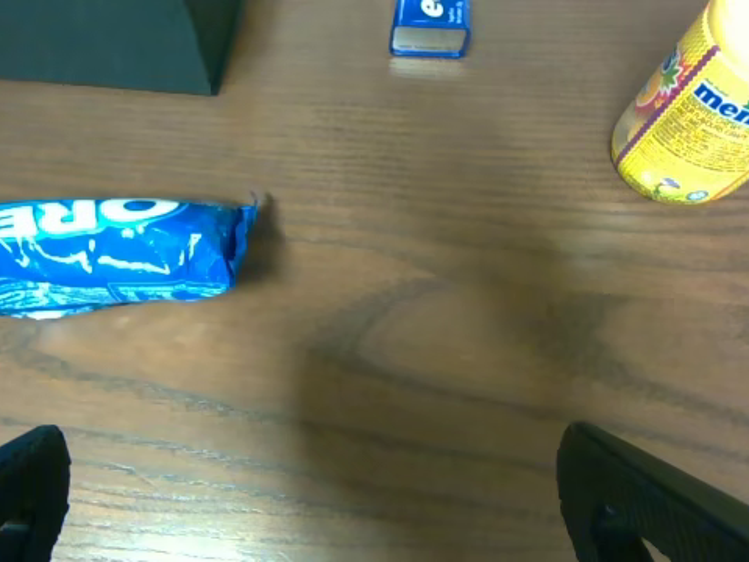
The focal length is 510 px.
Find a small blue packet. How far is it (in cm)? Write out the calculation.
Pixel: (429, 33)
Edge pixels: (392, 28), (468, 28)
Apparent size = 468 - 392 = 76 px
Actual size ≈ 3.7 cm
Distance = focal length * actual size / apparent size = 510 * 3.7 / 76 = 24.8 cm
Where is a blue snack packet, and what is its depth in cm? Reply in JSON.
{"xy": [58, 258], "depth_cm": 18.3}
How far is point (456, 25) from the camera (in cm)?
24.6
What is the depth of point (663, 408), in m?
0.19
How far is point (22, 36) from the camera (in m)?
0.24
